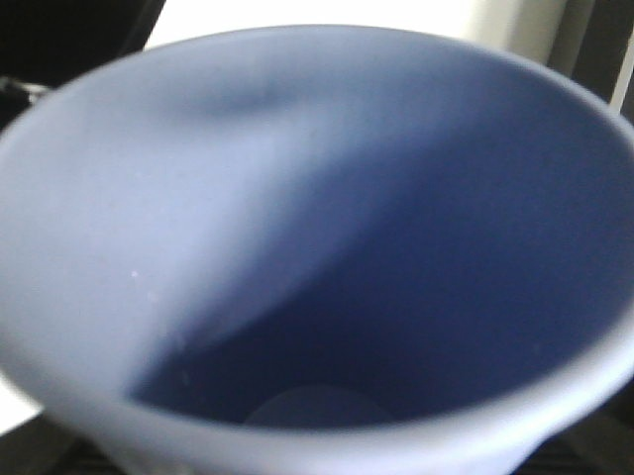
Query: Depth estimate for the spot at 387,53, please.
[A] 203 millimetres [B] 93 millimetres
Result: [B] 93 millimetres
Query: How far away does the spot at 142,392 sit from the point where this was shot?
[A] 28 millimetres [B] 51 millimetres [C] 92 millimetres [D] 15 millimetres
Result: [C] 92 millimetres
Query: Does the spot at 196,57 lie beyond 70 millimetres of the camera?
[A] No [B] Yes
Result: [B] Yes
Query: I need to know which of the spot at 438,57 and the spot at 614,183 is farther from the camera.
[A] the spot at 438,57 [B] the spot at 614,183
Result: [A] the spot at 438,57
Query: Range to the spot at 247,174?
[A] 152 millimetres [B] 105 millimetres
Result: [B] 105 millimetres
Query: Looking at this photo, what's the depth of the spot at 293,299?
[A] 125 millimetres [B] 439 millimetres [C] 234 millimetres
Result: [A] 125 millimetres
